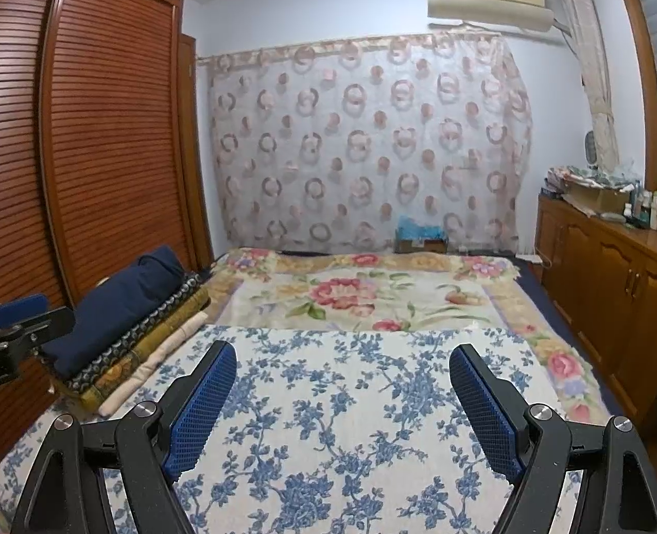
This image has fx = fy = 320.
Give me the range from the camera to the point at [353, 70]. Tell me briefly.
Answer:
1.78 m or so.
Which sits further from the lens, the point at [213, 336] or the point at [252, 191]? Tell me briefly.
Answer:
My answer is the point at [252, 191].
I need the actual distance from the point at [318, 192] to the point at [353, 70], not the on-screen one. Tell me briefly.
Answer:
Looks like 0.87 m.
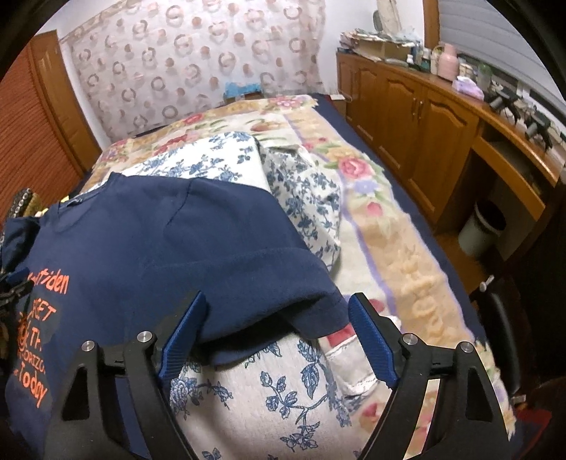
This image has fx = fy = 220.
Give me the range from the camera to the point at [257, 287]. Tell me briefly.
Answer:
0.12 m or so.
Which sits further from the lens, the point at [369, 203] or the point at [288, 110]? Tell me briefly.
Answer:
My answer is the point at [288, 110].
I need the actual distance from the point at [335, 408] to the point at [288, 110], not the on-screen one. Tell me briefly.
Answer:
Looks like 1.17 m.
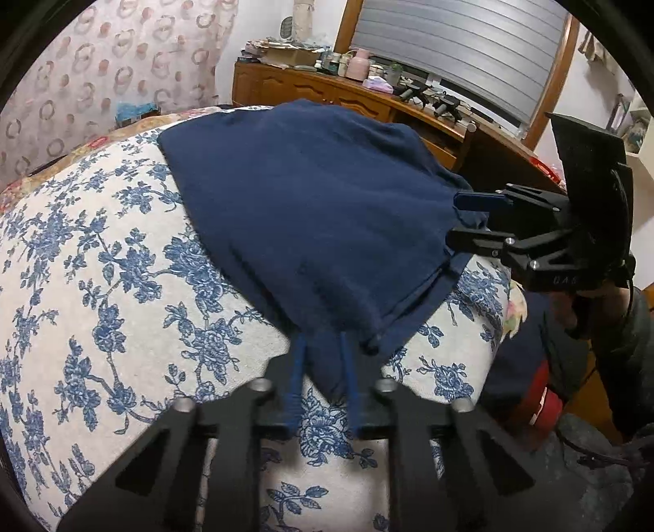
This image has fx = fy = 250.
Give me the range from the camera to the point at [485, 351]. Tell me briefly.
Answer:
0.15 m or so.
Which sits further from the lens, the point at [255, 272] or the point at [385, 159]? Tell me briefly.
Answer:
My answer is the point at [385, 159].
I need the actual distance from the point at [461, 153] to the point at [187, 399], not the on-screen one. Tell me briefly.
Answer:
Looks like 0.86 m.
